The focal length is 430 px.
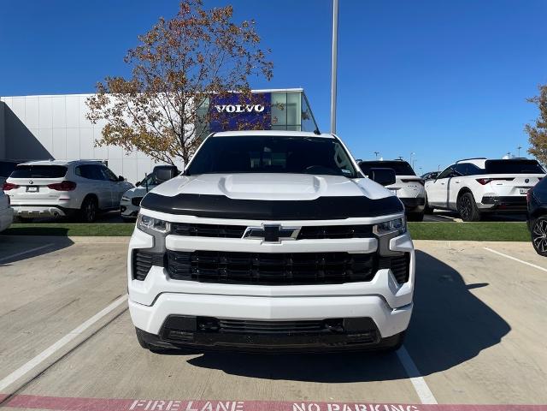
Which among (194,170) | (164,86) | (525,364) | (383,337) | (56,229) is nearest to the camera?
(383,337)

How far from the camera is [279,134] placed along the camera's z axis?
15.6 ft

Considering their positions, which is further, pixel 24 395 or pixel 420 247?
pixel 420 247

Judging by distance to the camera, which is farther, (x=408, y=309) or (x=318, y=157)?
(x=318, y=157)

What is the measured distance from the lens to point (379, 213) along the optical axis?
2.80 meters

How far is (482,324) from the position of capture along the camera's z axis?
4266mm

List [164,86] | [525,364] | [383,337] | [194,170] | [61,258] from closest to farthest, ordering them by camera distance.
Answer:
[383,337] < [525,364] < [194,170] < [61,258] < [164,86]

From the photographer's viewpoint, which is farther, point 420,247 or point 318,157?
point 420,247

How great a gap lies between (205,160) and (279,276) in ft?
6.81

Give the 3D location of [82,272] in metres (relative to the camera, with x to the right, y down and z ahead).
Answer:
(-2.85, 1.00, 6.37)

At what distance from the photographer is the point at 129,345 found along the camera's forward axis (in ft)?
12.1

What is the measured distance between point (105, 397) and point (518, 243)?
26.5ft

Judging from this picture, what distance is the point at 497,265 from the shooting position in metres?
6.85

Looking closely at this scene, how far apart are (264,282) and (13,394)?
190cm

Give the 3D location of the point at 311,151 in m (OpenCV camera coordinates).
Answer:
(0.41, -0.58, 4.58)

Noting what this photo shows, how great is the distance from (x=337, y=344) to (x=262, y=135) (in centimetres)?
267

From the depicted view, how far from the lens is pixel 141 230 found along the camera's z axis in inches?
116

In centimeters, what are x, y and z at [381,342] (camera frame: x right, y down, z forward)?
(71, 89, 280)

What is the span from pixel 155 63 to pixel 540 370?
12550mm

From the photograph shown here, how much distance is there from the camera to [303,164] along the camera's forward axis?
437cm

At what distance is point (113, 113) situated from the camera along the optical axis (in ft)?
45.3

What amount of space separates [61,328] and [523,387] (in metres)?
3.96

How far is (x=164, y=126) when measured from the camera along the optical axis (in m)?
14.2
